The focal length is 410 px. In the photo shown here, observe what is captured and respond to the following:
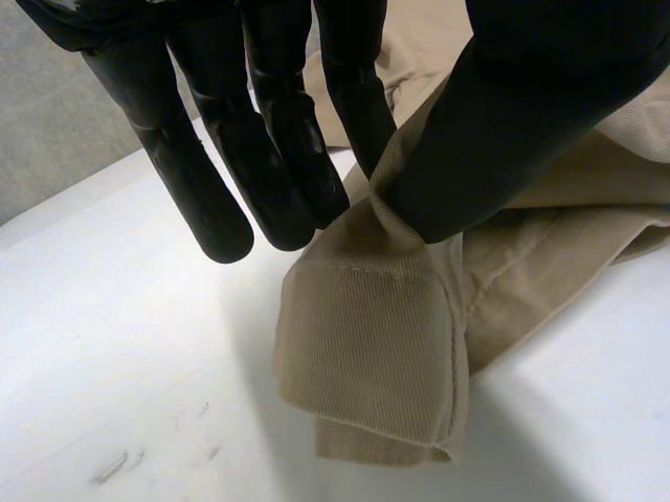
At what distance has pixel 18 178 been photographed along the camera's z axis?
60.6 cm

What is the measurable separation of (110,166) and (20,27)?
0.649ft

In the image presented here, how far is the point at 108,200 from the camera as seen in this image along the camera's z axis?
1.729ft

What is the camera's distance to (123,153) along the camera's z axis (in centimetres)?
64.1

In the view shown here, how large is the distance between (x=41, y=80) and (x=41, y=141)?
8.6 cm

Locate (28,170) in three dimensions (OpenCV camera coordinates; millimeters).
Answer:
(-458, -125, 607)

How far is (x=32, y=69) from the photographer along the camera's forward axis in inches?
21.79

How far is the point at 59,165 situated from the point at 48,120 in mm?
66

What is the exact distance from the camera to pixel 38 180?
2.022 feet

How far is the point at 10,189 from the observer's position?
60.9 cm

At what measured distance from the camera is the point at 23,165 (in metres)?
0.601

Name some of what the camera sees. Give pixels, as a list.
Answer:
- tan cloth (377,346)

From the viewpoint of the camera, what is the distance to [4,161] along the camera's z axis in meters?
0.591

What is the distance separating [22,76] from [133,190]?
0.232m

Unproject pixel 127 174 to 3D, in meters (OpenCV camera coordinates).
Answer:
(-0.298, -0.115, 0.584)
